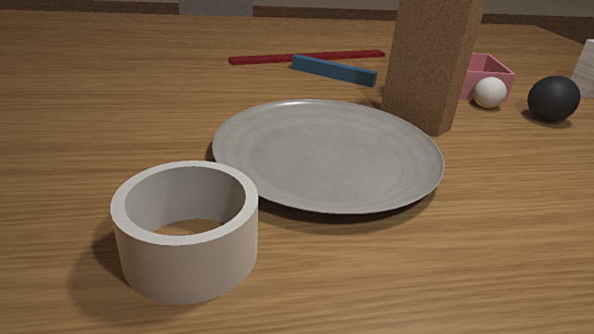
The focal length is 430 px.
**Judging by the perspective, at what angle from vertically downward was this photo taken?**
59°

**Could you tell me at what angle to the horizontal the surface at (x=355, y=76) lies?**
90°

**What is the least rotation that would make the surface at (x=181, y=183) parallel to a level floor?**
90°

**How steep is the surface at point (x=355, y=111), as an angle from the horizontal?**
26°

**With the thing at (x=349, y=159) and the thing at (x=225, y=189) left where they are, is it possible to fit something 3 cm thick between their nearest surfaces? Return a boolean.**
false

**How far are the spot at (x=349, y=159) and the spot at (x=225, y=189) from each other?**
15 cm

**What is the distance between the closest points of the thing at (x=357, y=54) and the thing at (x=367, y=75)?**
2 cm

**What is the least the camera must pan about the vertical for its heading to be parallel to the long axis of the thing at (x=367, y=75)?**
65°

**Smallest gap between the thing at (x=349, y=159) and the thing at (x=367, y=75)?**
11 cm

